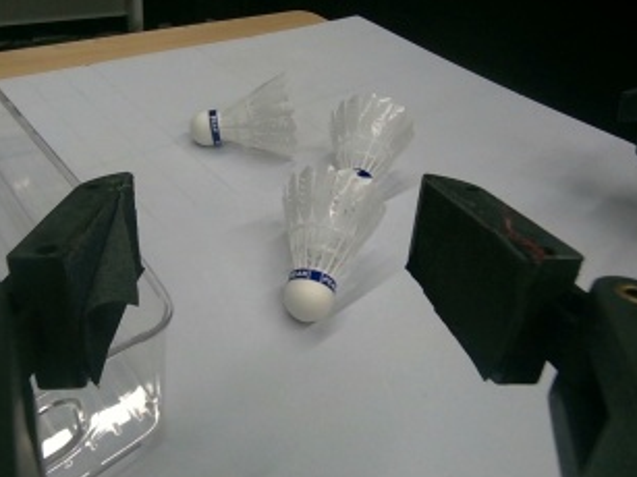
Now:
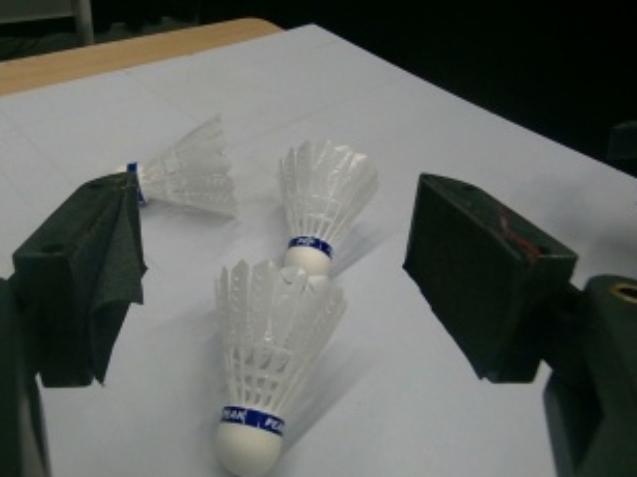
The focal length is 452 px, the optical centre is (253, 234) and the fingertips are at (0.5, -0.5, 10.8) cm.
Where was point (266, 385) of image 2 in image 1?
[323, 255]
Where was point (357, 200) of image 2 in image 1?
[396, 143]
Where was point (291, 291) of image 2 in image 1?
[346, 188]
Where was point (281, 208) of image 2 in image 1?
[331, 153]
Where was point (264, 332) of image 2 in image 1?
[324, 217]
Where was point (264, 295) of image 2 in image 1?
[325, 190]
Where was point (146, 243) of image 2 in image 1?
[223, 174]
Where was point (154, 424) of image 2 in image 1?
[235, 288]
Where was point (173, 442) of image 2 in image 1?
[250, 301]
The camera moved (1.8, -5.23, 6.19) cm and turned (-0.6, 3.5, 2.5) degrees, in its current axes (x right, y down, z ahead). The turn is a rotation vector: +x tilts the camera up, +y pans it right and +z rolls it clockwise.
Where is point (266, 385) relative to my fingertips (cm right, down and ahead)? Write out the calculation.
Match in image 1: (323, 255)
Lens distortion: small
Corrected for the turn = (323, 255) rotated by (0.6, -3.5, -2.5) degrees = (296, 248)
Disparity in y = 248 - 385 = -137 px
Pixels from centre = 248 - 234 = 14 px
Depth = (focal length * move down - pixels from centre * move ahead) / disparity = (452 * (-5.23) - 14 * 6.19) / (-137) = (-2363.96 - 86.66) / (-137) = -2450.62 / (-137) = 17.9 cm
Right of the camera = (x - centre x) * depth / focal length = (266 - 253) * 17.9 / 452 = 0.5 cm
Down from the camera = (y - centre y) * depth / focal length = (385 - 234) * 17.9 / 452 = 6.0 cm
From the fingertips = (right, down, depth) - fingertips = (0.5, 6.0, 17.9) - (0.5, -0.5, 10.8) = (0.0, 6.5, 7.1) cm
Would closing now pinch that exact spot? no
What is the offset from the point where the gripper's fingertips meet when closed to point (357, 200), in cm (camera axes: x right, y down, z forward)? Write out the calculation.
Match in image 1: (396, 143)
Lens distortion: small
Corrected for the turn = (396, 143) rotated by (0.6, -3.5, -2.5) degrees = (362, 134)
Disparity in y = 134 - 200 = -66 px
Pixels from centre = 134 - 234 = -100 px
Depth = (focal length * move down - pixels from centre * move ahead) / disparity = (452 * (-5.23) - (-100) * 6.19) / (-66) = (-2363.96 - (-619)) / (-66) = -1744.96 / (-66) = 26.4 cm
Right of the camera = (x - centre x) * depth / focal length = (357 - 253) * 26.4 / 452 = 6.1 cm
Down from the camera = (y - centre y) * depth / focal length = (200 - 234) * 26.4 / 452 = -2.0 cm
From the fingertips = (right, down, depth) - fingertips = (6.1, -2.0, 26.4) - (0.5, -0.5, 10.8) = (5.6, -1.5, 15.6) cm
Would closing now pinch that exact spot? no
